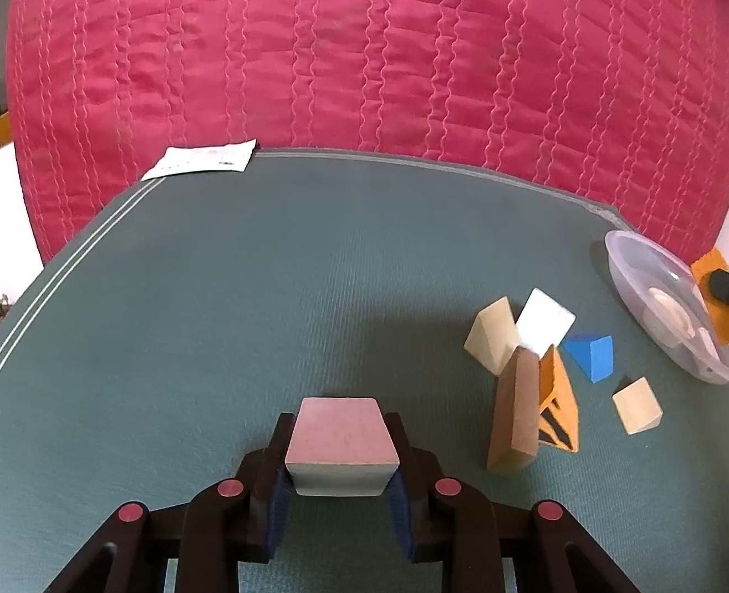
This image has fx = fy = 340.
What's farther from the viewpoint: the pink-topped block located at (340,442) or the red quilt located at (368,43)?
The red quilt.
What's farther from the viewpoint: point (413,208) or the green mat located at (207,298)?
Point (413,208).
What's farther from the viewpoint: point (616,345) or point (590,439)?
Point (616,345).
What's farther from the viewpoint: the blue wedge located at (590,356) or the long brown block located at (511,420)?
The blue wedge.
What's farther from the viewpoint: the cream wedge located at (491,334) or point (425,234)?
Point (425,234).
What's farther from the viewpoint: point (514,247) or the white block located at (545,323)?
Point (514,247).
